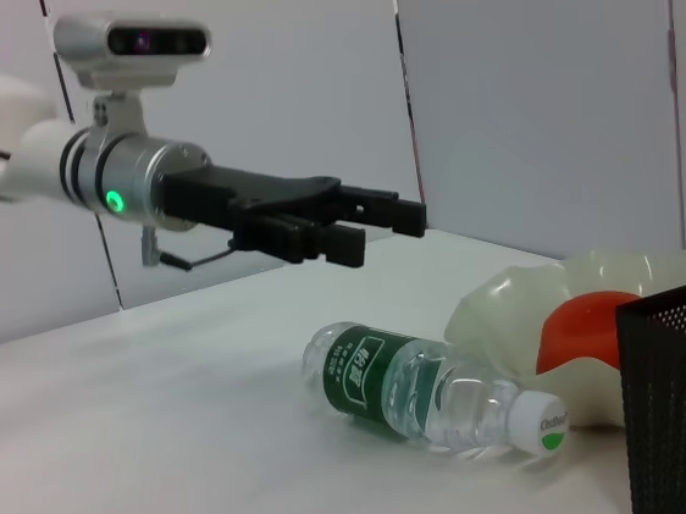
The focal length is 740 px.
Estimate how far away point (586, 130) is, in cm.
67.7
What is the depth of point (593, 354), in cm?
41.6
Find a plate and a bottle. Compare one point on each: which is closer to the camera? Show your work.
Plate: pixel (518, 304), depth ≈ 54.1 cm
Bottle: pixel (432, 391), depth ≈ 41.9 cm
Compare the depths: 41.9 < 54.1
Answer: bottle
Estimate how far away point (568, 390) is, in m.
0.401
